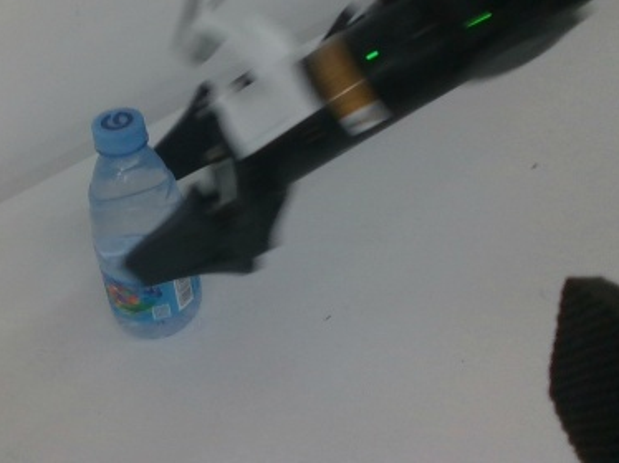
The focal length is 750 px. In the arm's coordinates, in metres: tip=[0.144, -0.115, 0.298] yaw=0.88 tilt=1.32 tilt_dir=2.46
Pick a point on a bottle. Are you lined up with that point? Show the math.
Bottle: at (133, 205)
Going straight down, the gripper lands: below the picture
Gap right in the picture ≈ -0.074 m
Gap up in the picture ≈ 0.273 m
Picture right, in the arm's axes = (cos(yaw), sin(yaw)) = (cos(0.88), sin(0.88)) = (0.637, 0.771)
Picture up, in the arm's axes = (-sin(yaw), cos(yaw)) = (-0.771, 0.637)
Move = gap right × picture right + gap up × picture up = -0.074 × (0.637, 0.771) + 0.273 × (-0.771, 0.637) = (-0.258, 0.117) m
Goal = tip + move = (0.144, -0.115) + (-0.258, 0.117) = (-0.114, 0.002) m
Length of the move = √((-0.258)² + 0.117²) = 0.283 m
Lined up (within 0.02 m)? 0.283 ≥ 0.02, so no
